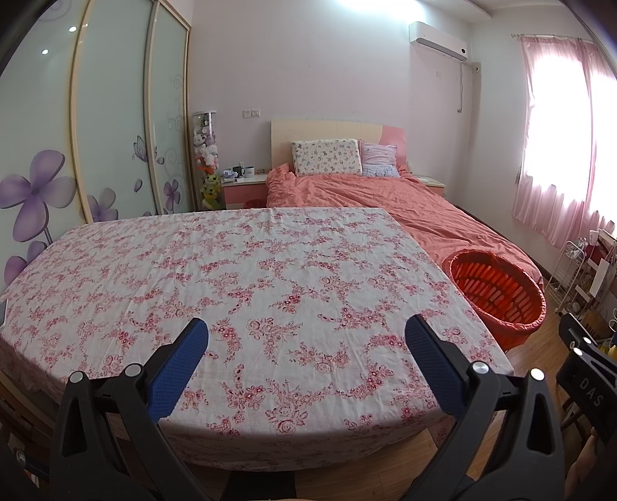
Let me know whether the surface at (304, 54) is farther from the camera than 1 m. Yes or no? yes
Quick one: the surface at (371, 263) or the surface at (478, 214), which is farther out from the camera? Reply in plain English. From the camera's viewpoint, the farther of the surface at (478, 214) and the surface at (371, 263) is the surface at (478, 214).
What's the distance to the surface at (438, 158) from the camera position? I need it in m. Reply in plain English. Measured from the camera, the surface at (438, 158) is 2.59 m away.
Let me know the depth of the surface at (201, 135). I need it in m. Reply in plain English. The camera sees the surface at (201, 135) at a depth of 1.94 m.
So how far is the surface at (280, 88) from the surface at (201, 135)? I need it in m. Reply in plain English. Measured point to point, the surface at (280, 88) and the surface at (201, 135) are 0.93 m apart.
